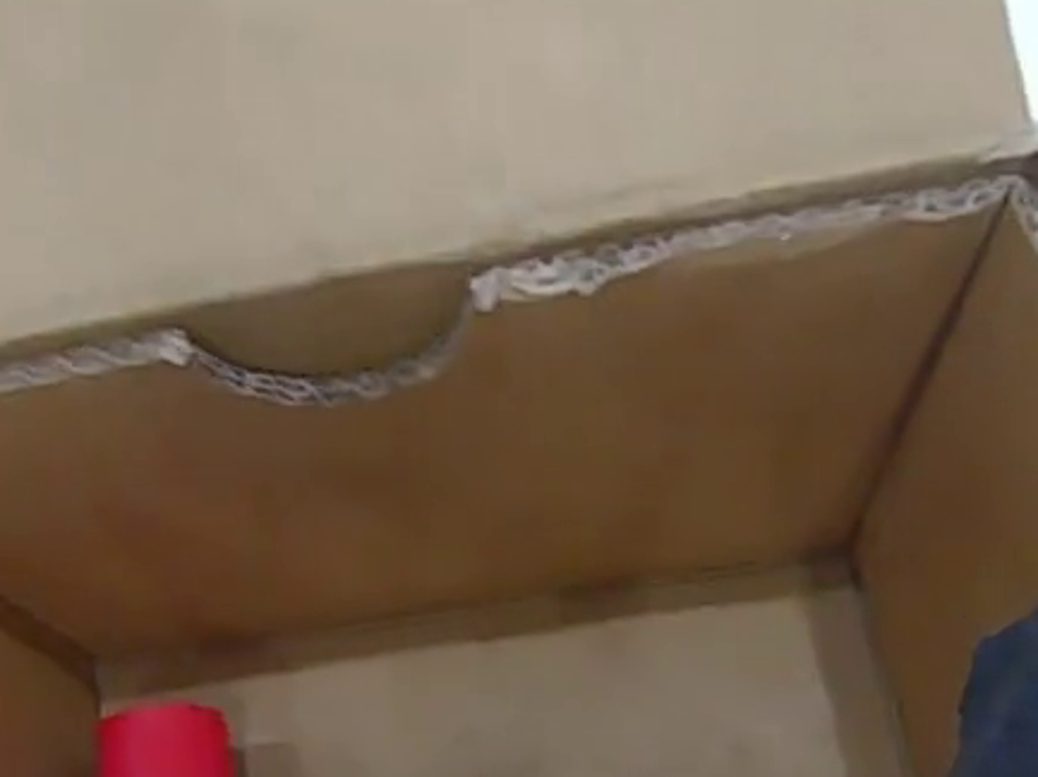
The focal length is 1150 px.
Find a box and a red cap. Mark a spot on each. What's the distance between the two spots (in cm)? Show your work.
Box: at (399, 207), depth ~ 18.8 cm
Red cap: at (164, 761), depth ~ 27.3 cm
Offset across the image ~ 12.3 cm
Depth offset = 27.3 - 18.8 = 8.5 cm
Total distance = sqrt(offset across the image**2 + depth offset**2) = sqrt(12.3**2 + 8.5**2) = 15.0 cm
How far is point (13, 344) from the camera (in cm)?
19.5
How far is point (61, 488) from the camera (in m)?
0.233
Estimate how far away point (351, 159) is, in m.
0.190
